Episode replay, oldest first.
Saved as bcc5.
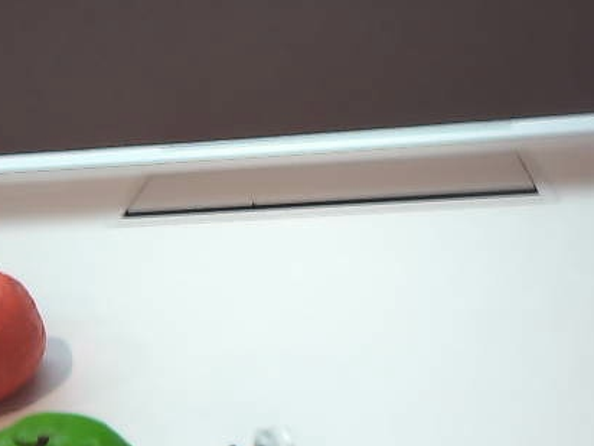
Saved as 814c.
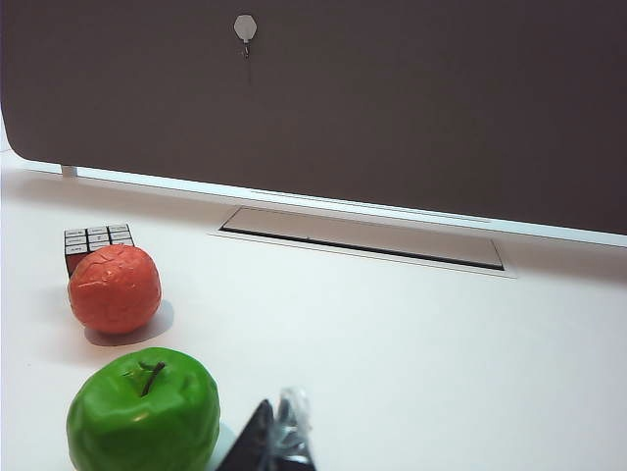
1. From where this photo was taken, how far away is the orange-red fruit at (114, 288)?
356 mm
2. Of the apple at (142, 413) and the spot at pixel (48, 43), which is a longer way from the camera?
the spot at pixel (48, 43)
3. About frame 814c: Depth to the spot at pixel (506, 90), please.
587 mm
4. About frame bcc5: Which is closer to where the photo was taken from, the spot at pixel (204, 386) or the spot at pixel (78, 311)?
the spot at pixel (204, 386)
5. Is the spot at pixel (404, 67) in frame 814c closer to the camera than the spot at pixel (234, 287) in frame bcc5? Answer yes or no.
no
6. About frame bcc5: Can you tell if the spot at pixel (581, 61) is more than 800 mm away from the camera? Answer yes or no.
no
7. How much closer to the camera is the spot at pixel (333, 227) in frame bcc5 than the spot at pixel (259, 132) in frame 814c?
119 mm
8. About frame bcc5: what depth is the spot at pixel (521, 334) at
399 mm
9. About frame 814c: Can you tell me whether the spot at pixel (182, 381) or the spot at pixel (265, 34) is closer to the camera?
the spot at pixel (182, 381)
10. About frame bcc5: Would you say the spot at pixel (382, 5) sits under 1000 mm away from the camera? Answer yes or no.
yes
